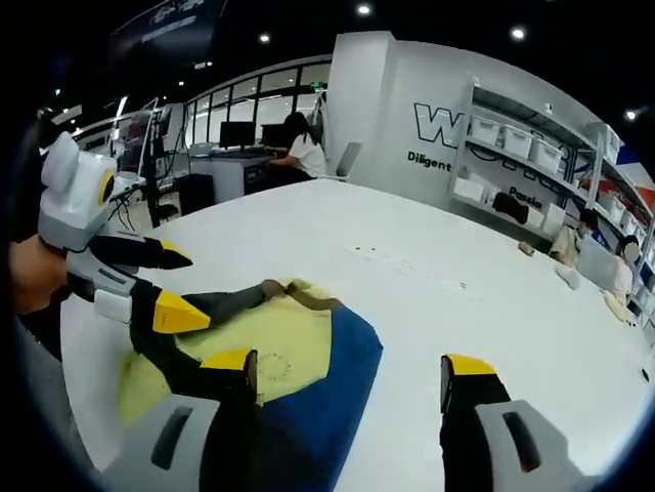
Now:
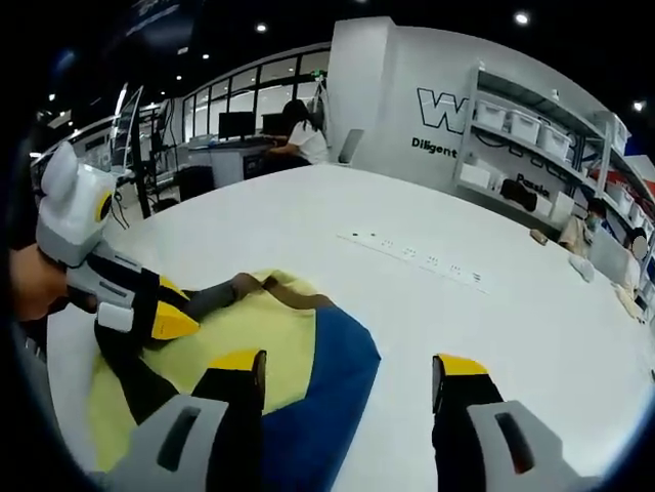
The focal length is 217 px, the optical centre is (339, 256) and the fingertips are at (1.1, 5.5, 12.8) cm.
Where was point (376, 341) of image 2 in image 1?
[378, 335]
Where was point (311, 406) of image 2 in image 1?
[329, 385]
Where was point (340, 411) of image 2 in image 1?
[352, 388]
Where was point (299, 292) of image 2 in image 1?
[315, 296]
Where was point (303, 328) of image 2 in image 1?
[320, 325]
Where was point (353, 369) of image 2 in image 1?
[361, 357]
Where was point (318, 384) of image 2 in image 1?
[335, 368]
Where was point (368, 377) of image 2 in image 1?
[373, 362]
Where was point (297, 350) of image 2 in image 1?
[316, 341]
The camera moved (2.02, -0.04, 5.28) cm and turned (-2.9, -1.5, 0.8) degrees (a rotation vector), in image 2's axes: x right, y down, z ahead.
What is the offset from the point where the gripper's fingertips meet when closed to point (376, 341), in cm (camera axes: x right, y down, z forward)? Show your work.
Same point in image 1: (378, 335)
Lens distortion: small
Without the rotation = (378, 335) rotated by (2.9, 1.5, -0.8) degrees = (384, 323)
Disparity in y = 323 − 341 = -18 px
Pixels from centre = 323 − 256 = 67 px
Depth = (focal length × move down − pixels from centre × move ahead) / disparity = (217 × (-0.04) − 67 × 5.28) / (-18) = (-8.68 − 353.76) / (-18) = -362.44 / (-18) = 20.1 cm
Right of the camera ≈ 3.6 cm
Down from the camera ≈ 8.4 cm
From the fingertips = (right, down, depth) − fingertips = (3.6, 8.4, 20.1) − (1.1, 5.5, 12.8) = (2.5, 2.9, 7.3) cm
Is that point where the fingertips would close? no
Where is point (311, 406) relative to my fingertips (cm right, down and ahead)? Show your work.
Same point in image 1: (329, 385)
Lens distortion: too large to triangulate
Depth by eye ≈ 13.6 cm
Right of the camera ≈ -2.2 cm
Down from the camera ≈ 11.5 cm
From the fingertips = (right, down, depth) − fingertips = (-2.2, 11.5, 13.6) − (1.1, 5.5, 12.8) = (-3.3, 6.0, 0.8) cm
Is that point where the fingertips would close? no
